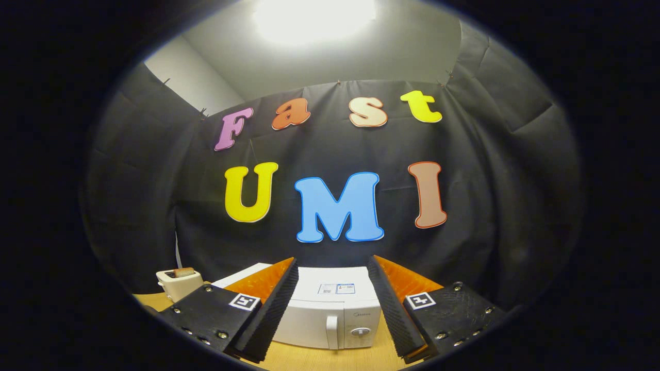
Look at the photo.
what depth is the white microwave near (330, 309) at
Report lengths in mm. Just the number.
248
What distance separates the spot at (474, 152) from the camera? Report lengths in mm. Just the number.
568
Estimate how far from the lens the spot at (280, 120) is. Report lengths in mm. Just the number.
776
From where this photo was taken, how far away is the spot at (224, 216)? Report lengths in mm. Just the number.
678
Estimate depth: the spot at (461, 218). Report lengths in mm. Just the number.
528
